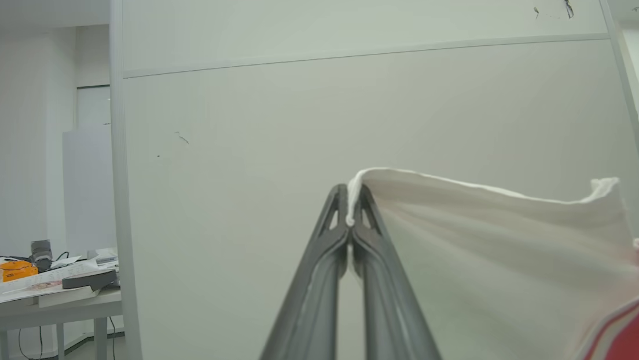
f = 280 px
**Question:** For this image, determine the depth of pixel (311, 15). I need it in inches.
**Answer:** The depth is 20.6 in.

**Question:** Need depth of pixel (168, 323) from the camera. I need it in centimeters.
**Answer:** 51.5 cm from the camera.

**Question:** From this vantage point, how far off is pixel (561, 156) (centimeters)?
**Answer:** Around 53.8 cm.

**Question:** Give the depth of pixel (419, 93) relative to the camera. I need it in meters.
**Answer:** Approximately 0.514 m.

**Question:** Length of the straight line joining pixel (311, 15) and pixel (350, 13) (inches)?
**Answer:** Straight line: 3.0 in.

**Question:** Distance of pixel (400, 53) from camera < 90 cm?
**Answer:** Yes

